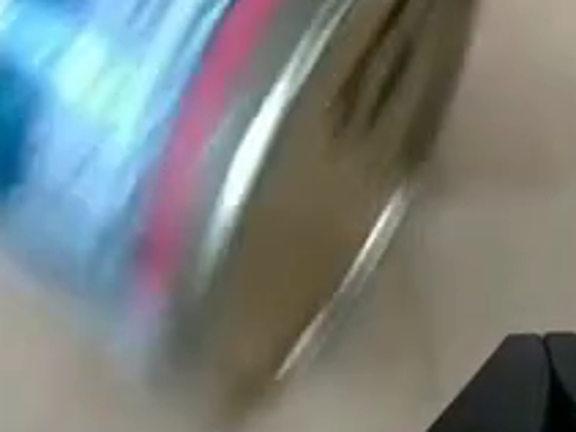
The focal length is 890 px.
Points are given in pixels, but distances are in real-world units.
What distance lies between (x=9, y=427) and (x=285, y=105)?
3.83 inches

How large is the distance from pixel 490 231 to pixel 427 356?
31 mm

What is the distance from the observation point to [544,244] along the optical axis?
0.18 m

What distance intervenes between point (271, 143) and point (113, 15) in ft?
0.08

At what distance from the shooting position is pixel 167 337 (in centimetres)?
11.6

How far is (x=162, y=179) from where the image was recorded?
0.343 ft

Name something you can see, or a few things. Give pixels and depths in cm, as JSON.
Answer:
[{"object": "tin", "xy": [219, 108], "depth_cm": 10.2}]

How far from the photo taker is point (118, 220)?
0.358 feet

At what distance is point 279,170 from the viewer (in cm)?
10.7

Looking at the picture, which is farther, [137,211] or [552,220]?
[552,220]

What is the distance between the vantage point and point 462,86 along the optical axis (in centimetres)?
19.7

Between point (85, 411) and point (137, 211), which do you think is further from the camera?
point (85, 411)

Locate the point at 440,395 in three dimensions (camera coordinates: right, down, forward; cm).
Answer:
(3.0, 3.5, 16.9)

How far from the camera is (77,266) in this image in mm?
117

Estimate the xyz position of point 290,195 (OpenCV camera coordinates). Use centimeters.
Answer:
(0.1, -0.3, 11.4)

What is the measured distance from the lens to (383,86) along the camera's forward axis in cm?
12.7
